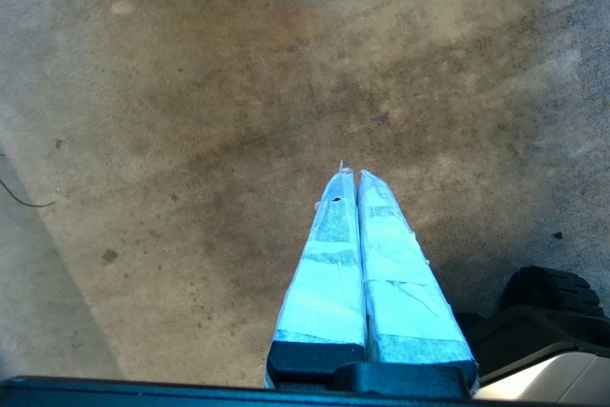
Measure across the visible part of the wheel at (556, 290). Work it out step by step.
Real size ≈ 11.7 cm
Edges: (506, 287), (596, 294)
Apparent size = √((596 - 506)² + (294 - 287)²) = 90 px
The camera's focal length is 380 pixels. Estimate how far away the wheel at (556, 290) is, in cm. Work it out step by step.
Distance = focal length · real size / apparent size = 380 · 11.7 / 90 = 49.4 cm
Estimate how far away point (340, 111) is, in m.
0.512
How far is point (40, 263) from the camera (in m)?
0.568
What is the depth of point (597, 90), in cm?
50.6
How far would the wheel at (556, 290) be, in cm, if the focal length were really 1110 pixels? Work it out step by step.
Distance = focal length · real size / apparent size = 1110 · 11.7 / 90 = 144.3 cm
